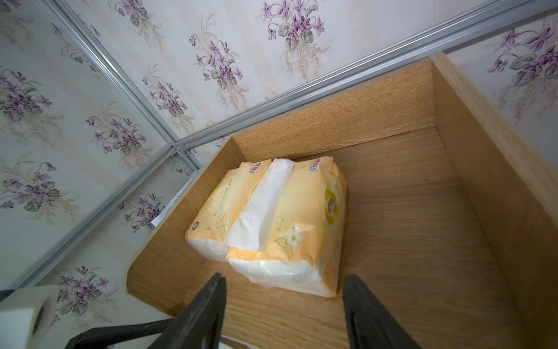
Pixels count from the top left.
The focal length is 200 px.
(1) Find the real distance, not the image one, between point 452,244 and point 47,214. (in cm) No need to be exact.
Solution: Approx. 73 centimeters.
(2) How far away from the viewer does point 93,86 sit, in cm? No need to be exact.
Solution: Approx. 55 centimeters.
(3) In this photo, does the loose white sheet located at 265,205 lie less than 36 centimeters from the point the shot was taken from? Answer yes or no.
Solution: Yes.
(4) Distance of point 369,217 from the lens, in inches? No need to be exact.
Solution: Approx. 8 inches.
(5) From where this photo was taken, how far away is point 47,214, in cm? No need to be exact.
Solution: Approx. 45 centimeters.
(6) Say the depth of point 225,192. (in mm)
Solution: Approx. 274 millimeters.
